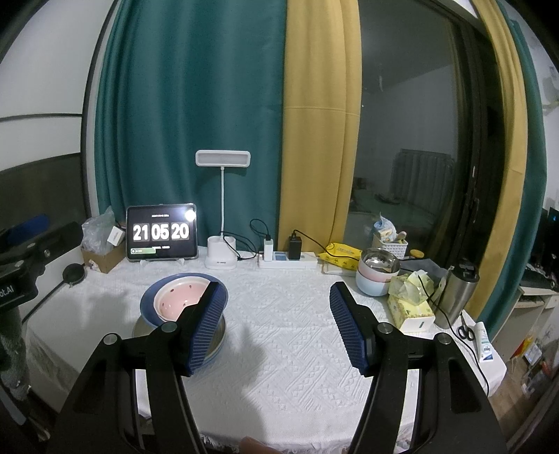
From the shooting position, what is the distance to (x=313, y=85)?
491mm

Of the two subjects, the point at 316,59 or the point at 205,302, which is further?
the point at 316,59

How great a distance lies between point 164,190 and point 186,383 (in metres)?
0.589

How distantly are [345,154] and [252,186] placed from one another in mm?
299

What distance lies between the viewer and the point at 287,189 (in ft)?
2.109

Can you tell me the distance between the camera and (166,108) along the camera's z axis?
0.557 meters

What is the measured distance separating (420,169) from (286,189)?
90.2 cm

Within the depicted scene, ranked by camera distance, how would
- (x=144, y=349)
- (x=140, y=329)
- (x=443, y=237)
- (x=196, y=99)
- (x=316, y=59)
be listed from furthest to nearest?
(x=443, y=237) → (x=196, y=99) → (x=316, y=59) → (x=140, y=329) → (x=144, y=349)

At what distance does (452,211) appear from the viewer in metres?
0.963

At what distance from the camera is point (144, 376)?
0.260 meters

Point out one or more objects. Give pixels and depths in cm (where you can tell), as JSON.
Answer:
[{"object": "steel flask", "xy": [458, 293]}, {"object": "power strip", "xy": [287, 263], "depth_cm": 67.2}]

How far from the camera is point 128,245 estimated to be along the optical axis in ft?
1.900

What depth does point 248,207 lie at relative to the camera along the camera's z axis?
2.271 ft

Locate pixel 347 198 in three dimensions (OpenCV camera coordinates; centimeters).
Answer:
(21.9, -9.2, 64.3)

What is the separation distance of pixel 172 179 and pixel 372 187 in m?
0.914

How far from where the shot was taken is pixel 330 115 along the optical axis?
0.522 meters

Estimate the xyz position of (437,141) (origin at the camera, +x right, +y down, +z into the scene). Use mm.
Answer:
(940, -509, 923)

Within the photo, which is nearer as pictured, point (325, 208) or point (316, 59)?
point (316, 59)
